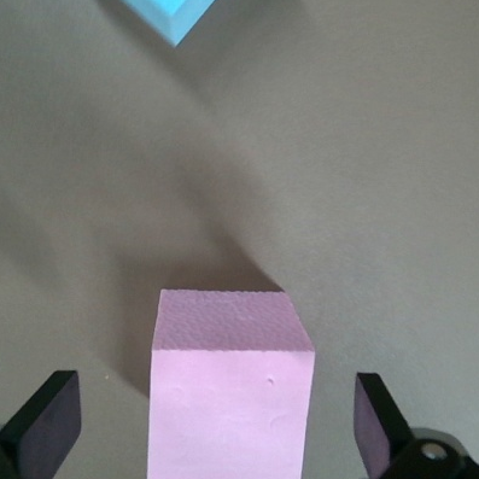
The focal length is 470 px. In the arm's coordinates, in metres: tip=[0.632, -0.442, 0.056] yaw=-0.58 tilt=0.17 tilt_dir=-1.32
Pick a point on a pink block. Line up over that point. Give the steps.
Pink block: at (233, 352)
Going straight down, the gripper lands at: (216, 395)
Gap right in the picture ≈ 0.006 m
Gap up in the picture ≈ 0.016 m
Picture right, in the arm's axes = (cos(yaw), sin(yaw)) = (cos(-0.58), sin(-0.58)) = (0.836, -0.548)
Picture up, in the arm's axes = (-sin(yaw), cos(yaw)) = (0.548, 0.836)
Move = gap right × picture right + gap up × picture up = 0.006 × (0.836, -0.548) + 0.016 × (0.548, 0.836) = (0.014, 0.010) m
New position = tip + move = (0.632, -0.442) + (0.014, 0.010) = (0.646, -0.432) m
Length of the move = √(0.014² + 0.010²) = 0.017 m
Lined up already (within 0.02 m)? 0.017 < 0.02, so yes
